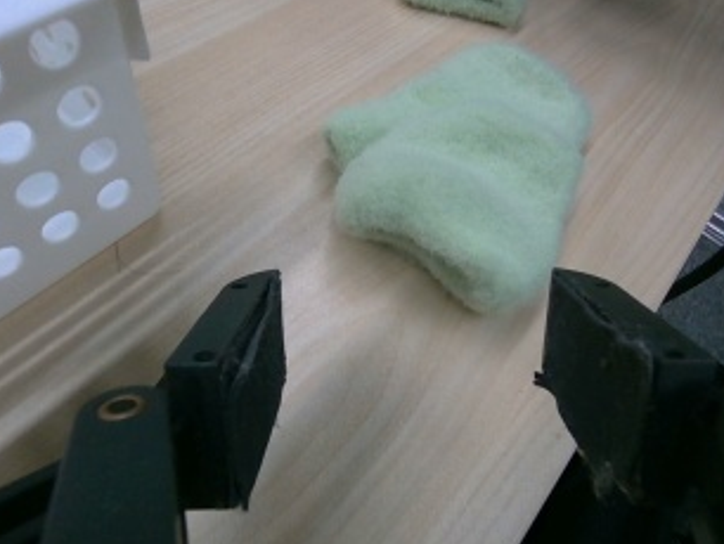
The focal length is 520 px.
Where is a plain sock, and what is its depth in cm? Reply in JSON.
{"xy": [467, 188], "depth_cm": 15.0}
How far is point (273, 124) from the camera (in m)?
0.184
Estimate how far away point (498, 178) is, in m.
0.161
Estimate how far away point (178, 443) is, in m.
0.070
